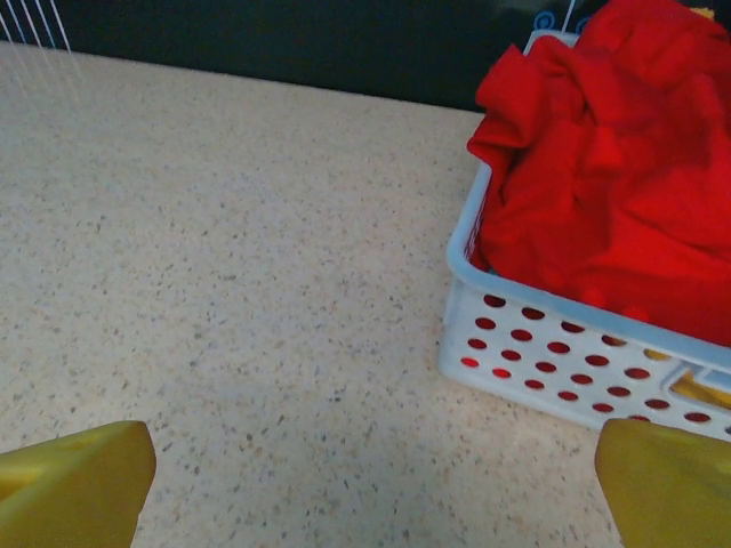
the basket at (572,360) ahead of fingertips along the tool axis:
7.5 cm.
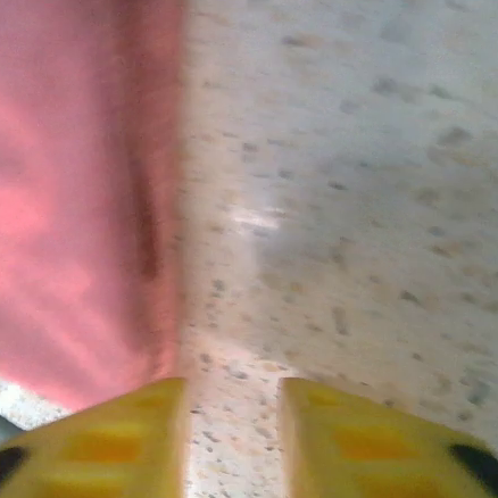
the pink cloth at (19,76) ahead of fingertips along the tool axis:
4.4 cm.
